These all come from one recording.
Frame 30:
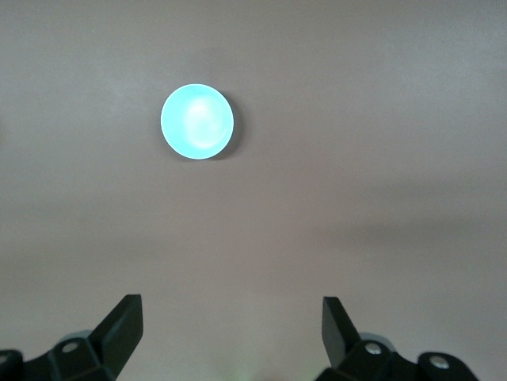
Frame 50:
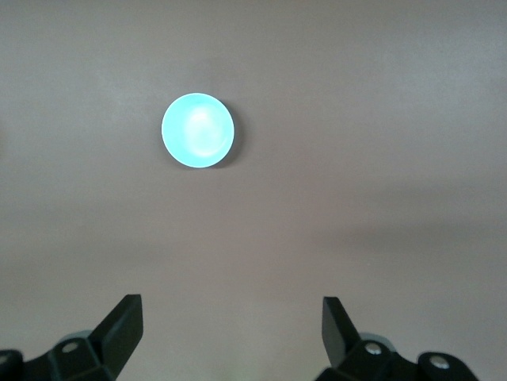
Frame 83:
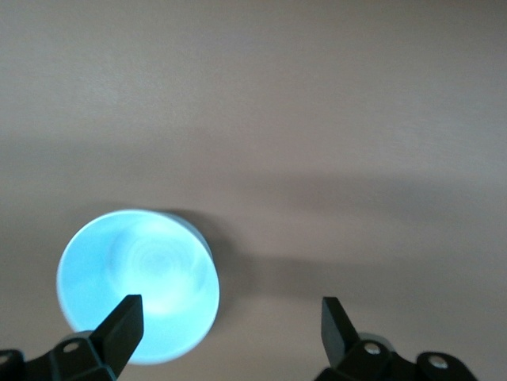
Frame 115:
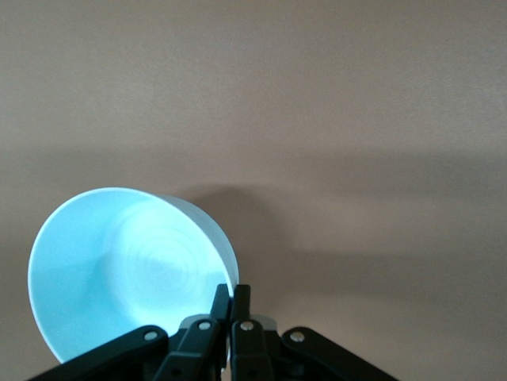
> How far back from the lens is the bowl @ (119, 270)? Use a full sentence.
The z-distance from the camera to the bowl @ (119, 270) is 201 mm.
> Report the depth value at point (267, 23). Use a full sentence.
From the lens, point (267, 23) is about 203 mm away.
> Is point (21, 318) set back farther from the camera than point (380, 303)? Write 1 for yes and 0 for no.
1
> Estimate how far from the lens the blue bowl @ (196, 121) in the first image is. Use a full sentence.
From the look of it, the blue bowl @ (196, 121) in the first image is 530 mm from the camera.
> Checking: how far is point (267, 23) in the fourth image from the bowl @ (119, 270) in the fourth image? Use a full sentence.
A string stretched from point (267, 23) in the fourth image to the bowl @ (119, 270) in the fourth image would measure 191 mm.
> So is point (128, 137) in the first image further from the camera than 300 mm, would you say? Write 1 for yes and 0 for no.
1
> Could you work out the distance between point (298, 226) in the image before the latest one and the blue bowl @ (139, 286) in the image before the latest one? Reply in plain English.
Straight-line distance, point (298, 226) in the image before the latest one to the blue bowl @ (139, 286) in the image before the latest one: 144 mm.
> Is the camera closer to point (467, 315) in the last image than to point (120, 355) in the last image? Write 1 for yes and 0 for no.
0
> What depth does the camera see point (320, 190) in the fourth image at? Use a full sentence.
The depth of point (320, 190) in the fourth image is 219 mm.
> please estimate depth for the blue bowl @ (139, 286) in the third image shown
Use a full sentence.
The blue bowl @ (139, 286) in the third image shown has a depth from the camera of 259 mm.
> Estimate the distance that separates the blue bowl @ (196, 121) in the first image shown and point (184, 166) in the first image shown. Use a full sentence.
The real-world distance between the blue bowl @ (196, 121) in the first image shown and point (184, 166) in the first image shown is approximately 84 mm.
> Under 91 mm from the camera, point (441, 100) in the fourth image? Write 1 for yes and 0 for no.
0
